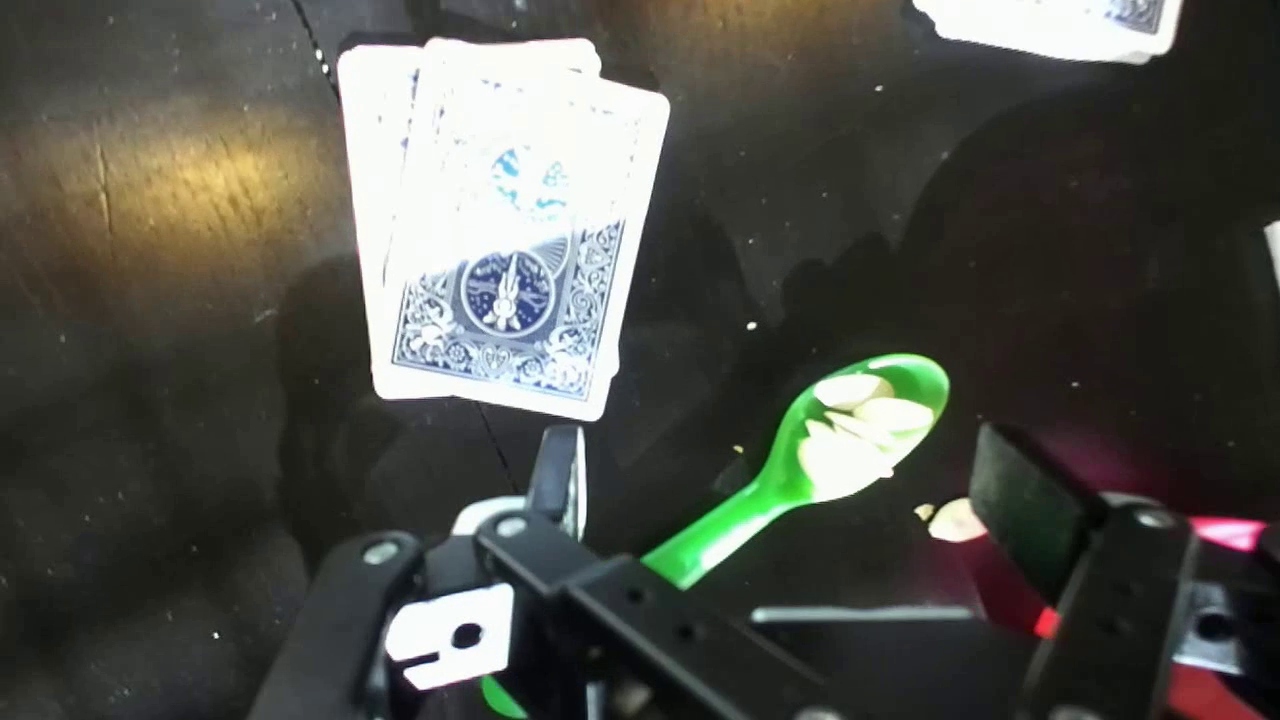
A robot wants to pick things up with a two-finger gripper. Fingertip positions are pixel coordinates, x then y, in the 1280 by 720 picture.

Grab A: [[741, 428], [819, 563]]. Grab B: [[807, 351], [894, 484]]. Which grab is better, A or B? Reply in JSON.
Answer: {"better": "B", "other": "slips"}

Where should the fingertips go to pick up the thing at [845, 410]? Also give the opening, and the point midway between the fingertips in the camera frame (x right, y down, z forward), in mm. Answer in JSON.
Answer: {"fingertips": [[786, 357], [908, 485]], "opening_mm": 53, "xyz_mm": [58, 16, 208]}

